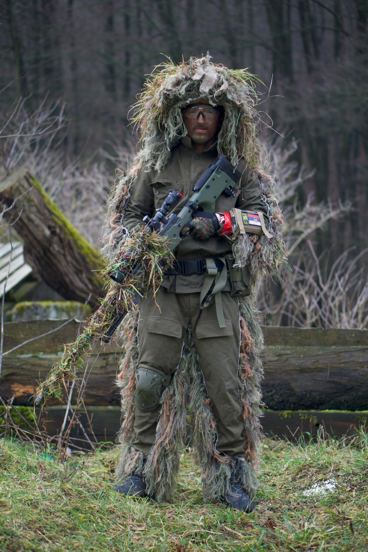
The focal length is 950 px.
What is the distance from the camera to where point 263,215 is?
6469 mm

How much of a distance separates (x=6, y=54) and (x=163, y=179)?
1961 cm

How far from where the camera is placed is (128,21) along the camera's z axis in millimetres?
28780

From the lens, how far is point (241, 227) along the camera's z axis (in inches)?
244

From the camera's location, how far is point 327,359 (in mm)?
8336

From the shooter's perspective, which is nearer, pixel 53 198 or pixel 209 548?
pixel 209 548

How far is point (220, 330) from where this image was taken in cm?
617

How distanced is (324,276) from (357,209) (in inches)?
377

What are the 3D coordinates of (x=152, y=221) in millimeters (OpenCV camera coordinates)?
(-200, -350, 6078)

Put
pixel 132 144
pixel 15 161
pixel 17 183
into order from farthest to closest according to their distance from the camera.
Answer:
pixel 132 144, pixel 15 161, pixel 17 183

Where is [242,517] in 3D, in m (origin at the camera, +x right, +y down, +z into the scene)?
(0.35, 1.46, 5.75)

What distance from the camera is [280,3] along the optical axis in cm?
2481

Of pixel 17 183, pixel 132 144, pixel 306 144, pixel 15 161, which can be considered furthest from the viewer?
pixel 306 144

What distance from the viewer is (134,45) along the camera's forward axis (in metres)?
26.1

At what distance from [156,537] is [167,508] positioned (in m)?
0.80

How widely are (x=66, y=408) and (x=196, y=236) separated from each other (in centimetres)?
273

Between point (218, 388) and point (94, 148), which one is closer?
point (218, 388)

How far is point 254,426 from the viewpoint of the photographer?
643 centimetres

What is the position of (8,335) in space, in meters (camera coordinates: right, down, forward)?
(-1.62, 0.55, 8.77)

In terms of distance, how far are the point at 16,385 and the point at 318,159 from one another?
1853 centimetres

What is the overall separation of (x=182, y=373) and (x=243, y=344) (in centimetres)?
47

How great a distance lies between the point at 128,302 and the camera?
238 inches

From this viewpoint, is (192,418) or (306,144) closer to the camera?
(192,418)
